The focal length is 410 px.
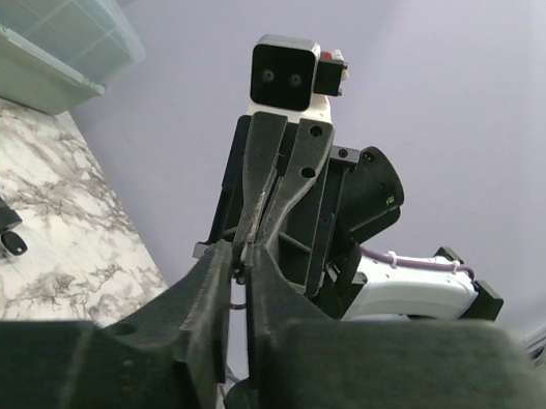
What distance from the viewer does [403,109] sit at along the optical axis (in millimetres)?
827

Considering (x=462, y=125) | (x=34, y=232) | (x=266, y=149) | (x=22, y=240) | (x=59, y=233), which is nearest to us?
(x=266, y=149)

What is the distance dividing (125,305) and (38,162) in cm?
25.6

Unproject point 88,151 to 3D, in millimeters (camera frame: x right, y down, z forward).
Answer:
(-378, -108, 815)

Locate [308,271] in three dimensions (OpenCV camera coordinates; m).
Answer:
(0.019, 0.037, 0.226)

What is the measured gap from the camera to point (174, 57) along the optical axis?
870mm

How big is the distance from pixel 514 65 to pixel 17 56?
871 mm

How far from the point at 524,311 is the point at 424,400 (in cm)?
92.2

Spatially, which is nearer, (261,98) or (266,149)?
(266,149)

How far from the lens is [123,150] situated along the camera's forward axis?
0.864m

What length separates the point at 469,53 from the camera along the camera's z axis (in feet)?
2.700

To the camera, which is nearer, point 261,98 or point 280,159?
point 280,159

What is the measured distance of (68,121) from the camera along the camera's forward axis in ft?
2.656

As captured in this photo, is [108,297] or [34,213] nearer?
[34,213]

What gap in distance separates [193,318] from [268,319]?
16 millimetres

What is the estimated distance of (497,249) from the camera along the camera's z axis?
80.3 centimetres

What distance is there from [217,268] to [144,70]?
85.9 cm

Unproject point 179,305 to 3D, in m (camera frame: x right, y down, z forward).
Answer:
(-0.020, 0.022, 0.087)

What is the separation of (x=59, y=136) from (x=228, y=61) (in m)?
0.372

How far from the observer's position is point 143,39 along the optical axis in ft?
2.870

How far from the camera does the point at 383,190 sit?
0.325 metres

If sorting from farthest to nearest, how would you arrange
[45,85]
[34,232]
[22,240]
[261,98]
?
1. [45,85]
2. [34,232]
3. [22,240]
4. [261,98]

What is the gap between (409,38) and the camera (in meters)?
0.834
